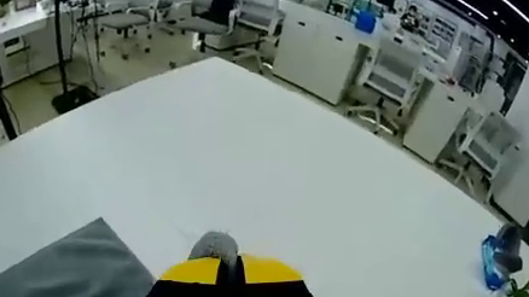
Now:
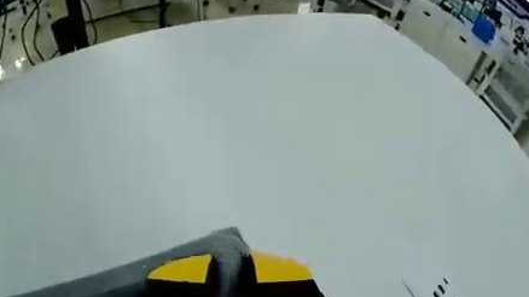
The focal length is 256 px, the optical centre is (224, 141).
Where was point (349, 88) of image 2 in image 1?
[163, 135]
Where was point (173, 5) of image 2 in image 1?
[72, 61]
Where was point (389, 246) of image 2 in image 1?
[172, 217]
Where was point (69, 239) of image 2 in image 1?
[33, 235]
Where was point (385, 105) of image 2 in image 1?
[188, 139]
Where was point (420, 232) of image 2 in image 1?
[197, 208]
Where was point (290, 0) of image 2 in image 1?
[179, 36]
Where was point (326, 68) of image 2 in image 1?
[151, 125]
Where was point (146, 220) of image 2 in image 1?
[62, 220]
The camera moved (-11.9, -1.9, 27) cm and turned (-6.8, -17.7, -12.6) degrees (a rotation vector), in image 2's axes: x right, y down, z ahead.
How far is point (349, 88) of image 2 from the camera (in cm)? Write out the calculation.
In image 1: (163, 135)
Lens distortion: too large to triangulate
Depth by eye ≈ 31.7 cm
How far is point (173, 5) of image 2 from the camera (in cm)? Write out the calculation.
In image 1: (72, 61)
Lens distortion: too large to triangulate
Depth by eye ≈ 252.9 cm
